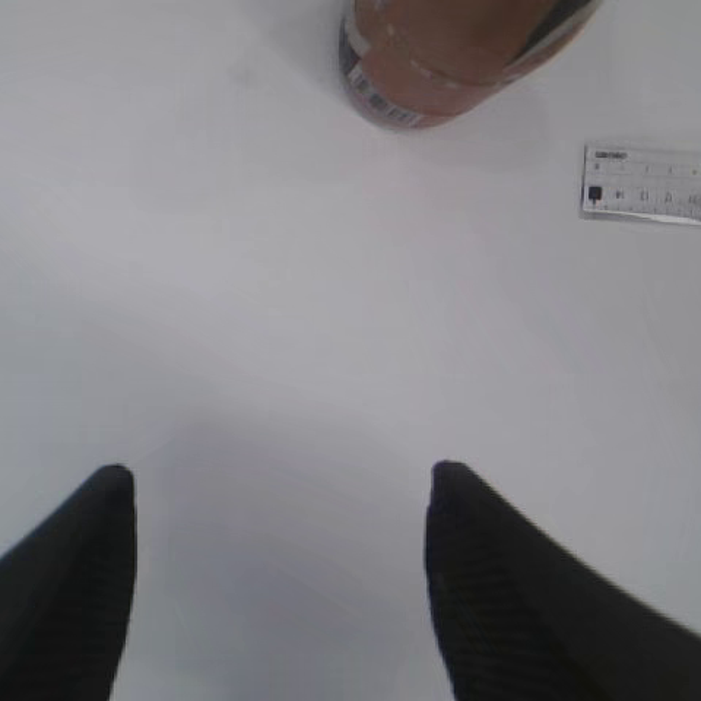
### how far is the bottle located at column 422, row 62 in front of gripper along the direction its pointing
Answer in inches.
4.8

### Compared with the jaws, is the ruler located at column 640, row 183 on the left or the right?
right

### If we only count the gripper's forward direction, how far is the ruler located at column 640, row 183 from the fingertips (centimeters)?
18.9

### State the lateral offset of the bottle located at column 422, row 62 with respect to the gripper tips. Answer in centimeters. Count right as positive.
4.1

